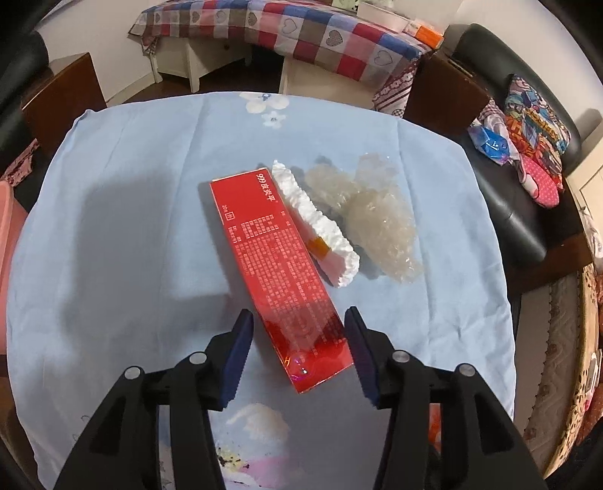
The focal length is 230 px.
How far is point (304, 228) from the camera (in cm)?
14.0
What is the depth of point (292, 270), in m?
0.127
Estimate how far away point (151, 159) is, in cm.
15.9
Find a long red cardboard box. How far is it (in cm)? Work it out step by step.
Position in the image: (287, 291)
Edge pixels: (249, 290), (312, 261)
Size in pixels = √((312 − 249)² + (290 − 261)²) = 69 px
True size ≈ 3.9 cm
Distance = focal length × true size / size in pixels = 230 × 3.9 / 69 = 13.0 cm
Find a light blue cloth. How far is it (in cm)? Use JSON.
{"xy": [124, 274], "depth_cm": 12.8}
